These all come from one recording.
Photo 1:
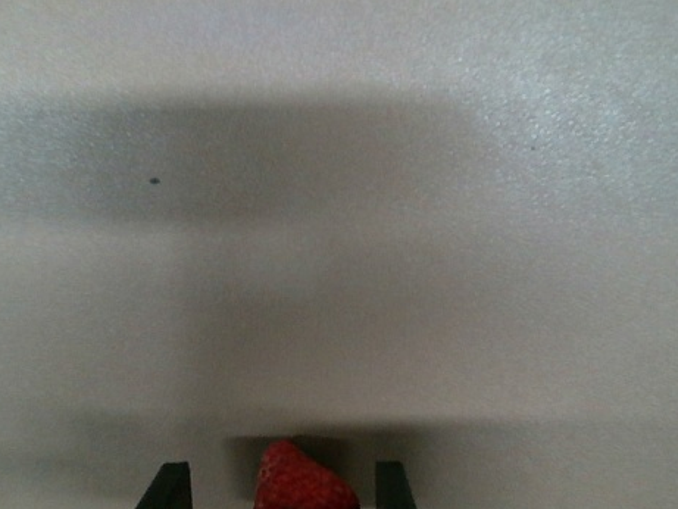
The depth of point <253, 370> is 16 centimetres.
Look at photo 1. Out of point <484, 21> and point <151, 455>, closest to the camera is point <484, 21>.
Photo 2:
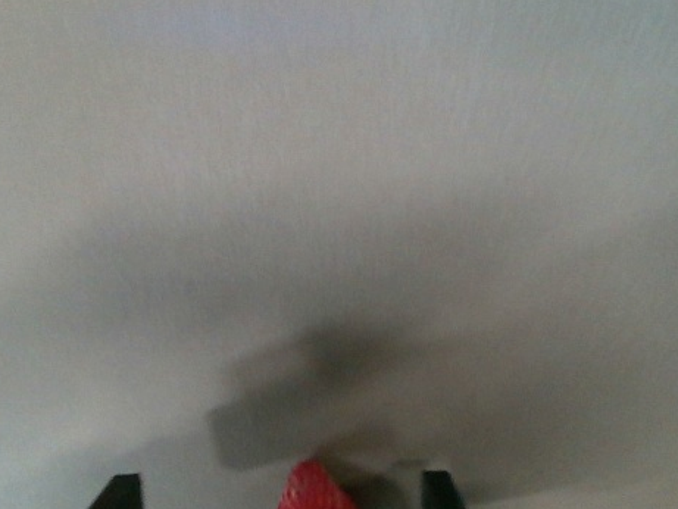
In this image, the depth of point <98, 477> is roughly 17 centimetres.
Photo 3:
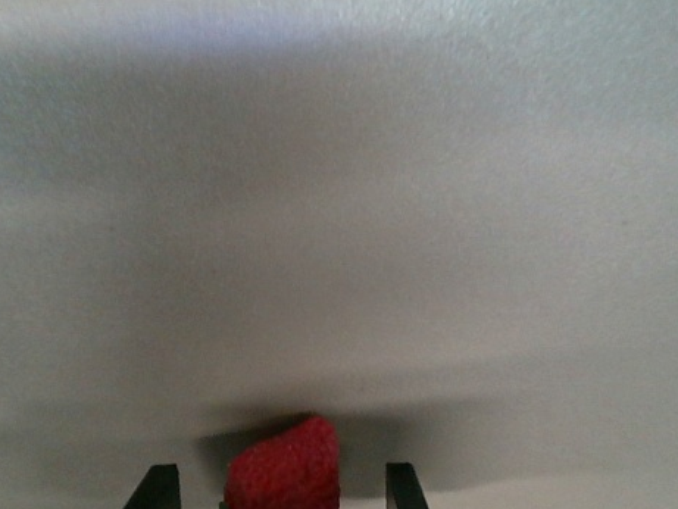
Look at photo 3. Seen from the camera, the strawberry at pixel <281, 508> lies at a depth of 14 centimetres.
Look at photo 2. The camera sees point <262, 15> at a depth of 13 centimetres.
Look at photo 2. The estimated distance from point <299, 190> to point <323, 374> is 5 centimetres.
